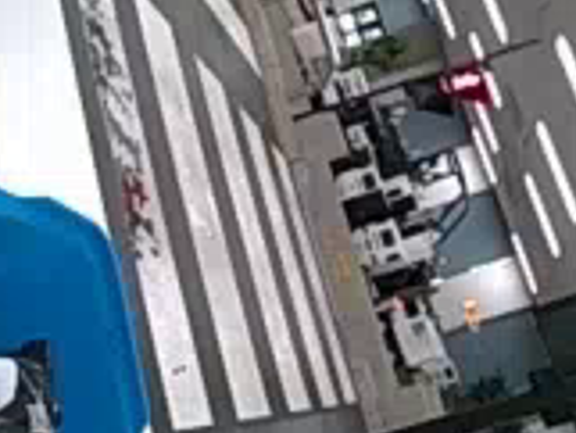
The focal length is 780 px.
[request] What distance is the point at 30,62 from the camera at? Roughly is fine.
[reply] 63 centimetres
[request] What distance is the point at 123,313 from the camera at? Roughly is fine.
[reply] 46 centimetres
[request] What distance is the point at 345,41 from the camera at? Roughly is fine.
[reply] 797 centimetres
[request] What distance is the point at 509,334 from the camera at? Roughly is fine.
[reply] 866 centimetres
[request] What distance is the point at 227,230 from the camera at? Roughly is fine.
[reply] 385 centimetres
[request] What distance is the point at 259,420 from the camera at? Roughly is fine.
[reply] 362 centimetres
